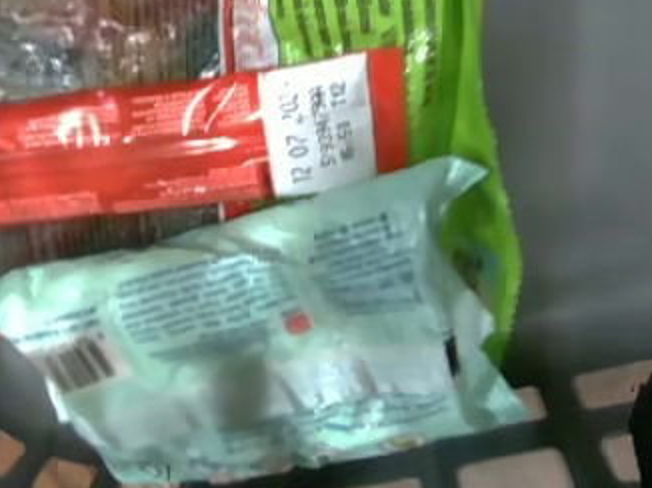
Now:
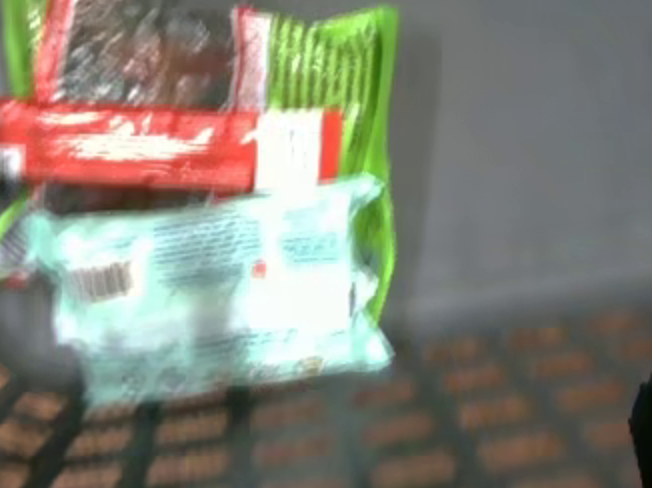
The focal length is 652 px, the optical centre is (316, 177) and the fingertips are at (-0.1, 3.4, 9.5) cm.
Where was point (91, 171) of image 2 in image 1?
[18, 207]
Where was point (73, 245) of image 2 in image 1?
[19, 316]
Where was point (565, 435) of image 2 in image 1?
out of view
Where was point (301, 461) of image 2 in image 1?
out of view
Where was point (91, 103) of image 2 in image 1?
out of view
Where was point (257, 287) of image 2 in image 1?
[298, 348]
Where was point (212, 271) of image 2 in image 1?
[223, 335]
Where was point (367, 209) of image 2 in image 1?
[466, 196]
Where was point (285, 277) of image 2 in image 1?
[338, 331]
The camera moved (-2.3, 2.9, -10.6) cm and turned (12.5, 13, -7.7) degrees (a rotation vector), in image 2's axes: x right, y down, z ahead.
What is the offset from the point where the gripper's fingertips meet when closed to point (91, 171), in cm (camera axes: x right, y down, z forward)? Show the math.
Same point in image 1: (18, 207)
Lens distortion: small
Corrected for the turn = (18, 207) rotated by (-12.5, -13, 7.7) degrees = (-211, 310)
Disparity in x = -211 - 91 = -302 px
Pixels from centre = -211 - 316 = -527 px
Depth = (focal length × move right - pixels from centre × move ahead) / disparity = (652 × (-2.3) - (-527) × (-10.6)) / (-302) = (-1499.6 - 5586.2) / (-302) = -7085.8 / (-302) = 23.5 cm
Right of the camera = (x - centre x) × depth / focal length = (91 - 316) × 23.5 / 652 = -8.1 cm
Down from the camera = (y - centre y) × depth / focal length = (171 - 177) × 23.5 / 652 = -0.2 cm
From the fingertips = (right, down, depth) - fingertips = (-8.1, -0.2, 23.5) - (-0.1, 3.4, 9.5) = (-8.0, -3.6, 14.0) cm
Would the fingertips close on that exact spot? no
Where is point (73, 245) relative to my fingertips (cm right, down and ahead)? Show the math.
Same point in image 1: (19, 316)
Lens distortion: small
Corrected for the turn = (19, 316) rotated by (-12.5, -13, 7.7) degrees = (-249, 447)
Disparity in x = -249 - 73 = -322 px
Pixels from centre = -249 - 316 = -565 px
Depth = (focal length × move right - pixels from centre × move ahead) / disparity = (652 × (-2.3) - (-565) × (-10.6)) / (-322) = (-1499.6 - 5989) / (-322) = -7488.6 / (-322) = 23.3 cm
Right of the camera = (x - centre x) × depth / focal length = (73 - 316) × 23.3 / 652 = -8.7 cm
Down from the camera = (y - centre y) × depth / focal length = (245 - 177) × 23.3 / 652 = 2.4 cm
From the fingertips = (right, down, depth) - fingertips = (-8.7, 2.4, 23.3) - (-0.1, 3.4, 9.5) = (-8.6, -1.0, 13.8) cm
Would the fingertips close on that exact spot? no
